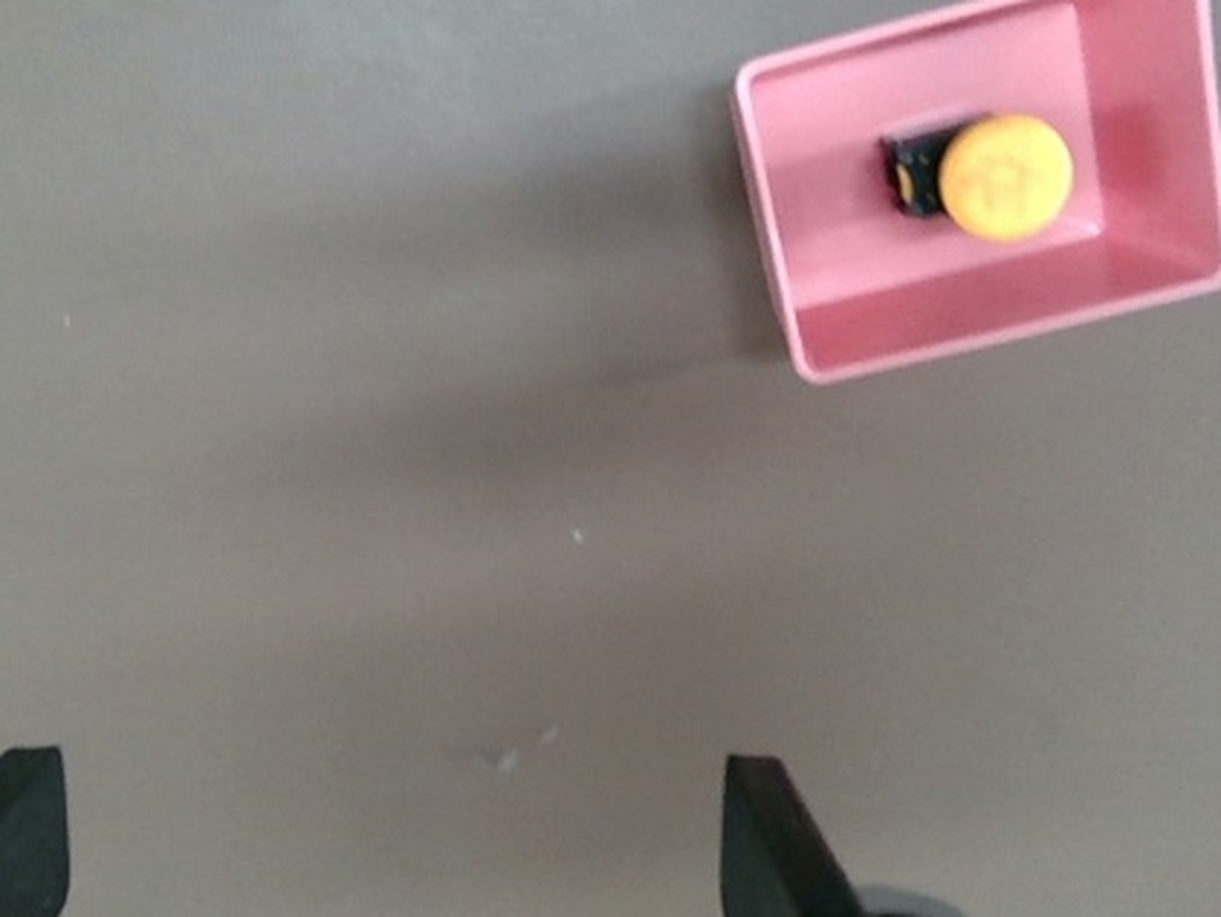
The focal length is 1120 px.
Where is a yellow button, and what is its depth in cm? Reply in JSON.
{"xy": [1008, 172], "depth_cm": 34.6}
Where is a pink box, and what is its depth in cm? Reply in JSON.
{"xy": [1098, 53], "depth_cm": 39.9}
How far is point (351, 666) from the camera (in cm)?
49.4
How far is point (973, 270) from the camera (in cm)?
43.1
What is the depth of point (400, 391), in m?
0.46
